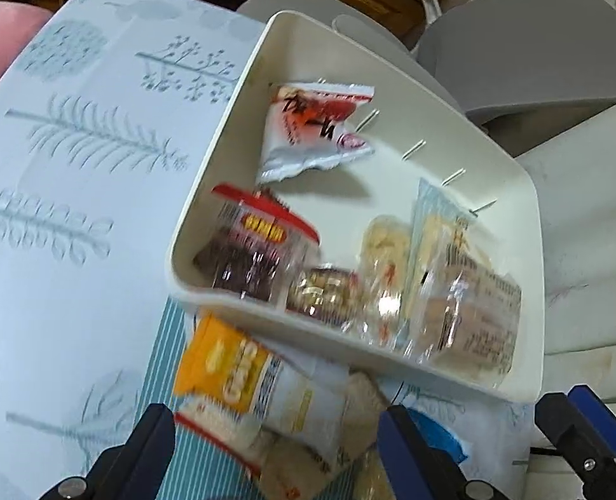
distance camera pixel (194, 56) 33.5cm.
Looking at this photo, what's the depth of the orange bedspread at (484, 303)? Not in frame.
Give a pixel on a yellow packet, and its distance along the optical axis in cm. (238, 376), 21.8cm
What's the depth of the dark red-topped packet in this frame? 26.9cm.
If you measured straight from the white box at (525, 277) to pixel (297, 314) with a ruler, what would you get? 24.3cm.
